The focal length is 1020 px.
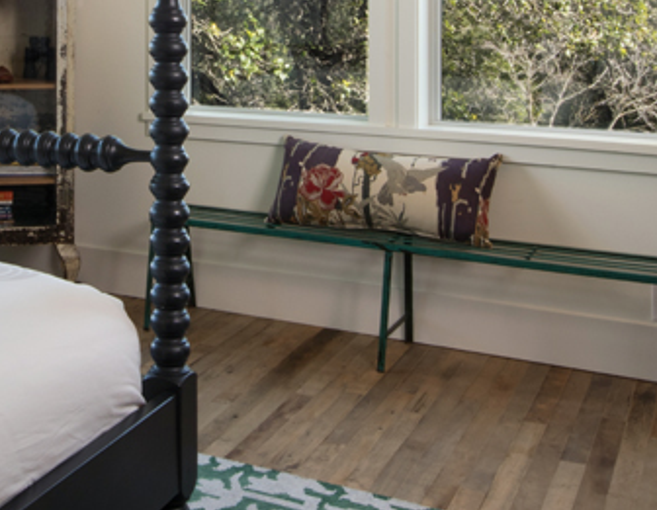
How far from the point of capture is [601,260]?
3320 millimetres

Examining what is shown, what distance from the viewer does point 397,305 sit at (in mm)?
3820

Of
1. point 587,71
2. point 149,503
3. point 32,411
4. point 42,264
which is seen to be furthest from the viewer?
point 42,264

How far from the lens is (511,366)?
3586mm

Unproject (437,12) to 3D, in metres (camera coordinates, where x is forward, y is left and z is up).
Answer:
(3.70, -0.39, 0.88)

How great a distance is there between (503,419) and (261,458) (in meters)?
0.78

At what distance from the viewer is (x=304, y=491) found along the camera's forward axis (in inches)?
102

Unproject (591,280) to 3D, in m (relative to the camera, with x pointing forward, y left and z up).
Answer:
(3.51, -0.90, -0.09)

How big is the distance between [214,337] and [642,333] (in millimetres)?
1529

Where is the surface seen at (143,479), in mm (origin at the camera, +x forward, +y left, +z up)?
(1811, 328, -399)

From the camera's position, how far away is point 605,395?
3311 millimetres

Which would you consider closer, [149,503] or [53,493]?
[53,493]

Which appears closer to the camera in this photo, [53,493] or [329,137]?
[53,493]

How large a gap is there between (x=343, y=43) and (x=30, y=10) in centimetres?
123

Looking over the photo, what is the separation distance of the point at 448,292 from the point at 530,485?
1.17m

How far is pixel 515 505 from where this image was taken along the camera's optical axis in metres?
2.56

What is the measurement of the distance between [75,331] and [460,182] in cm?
204

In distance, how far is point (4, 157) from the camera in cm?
197

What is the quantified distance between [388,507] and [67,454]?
111 centimetres

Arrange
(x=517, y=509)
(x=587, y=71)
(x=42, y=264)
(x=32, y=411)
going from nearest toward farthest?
(x=32, y=411) < (x=517, y=509) < (x=587, y=71) < (x=42, y=264)

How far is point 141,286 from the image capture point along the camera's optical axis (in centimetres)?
430

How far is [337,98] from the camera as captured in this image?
3.94 m

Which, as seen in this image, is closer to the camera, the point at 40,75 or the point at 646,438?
the point at 646,438
